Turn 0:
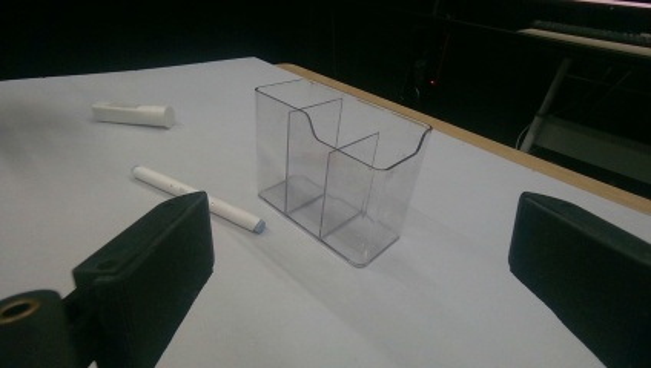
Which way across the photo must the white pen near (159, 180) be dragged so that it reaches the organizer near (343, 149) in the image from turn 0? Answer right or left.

right

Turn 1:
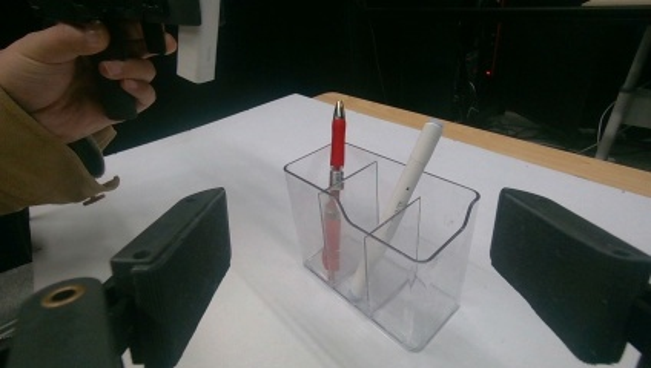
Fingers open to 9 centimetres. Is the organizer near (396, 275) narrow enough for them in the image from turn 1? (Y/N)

N

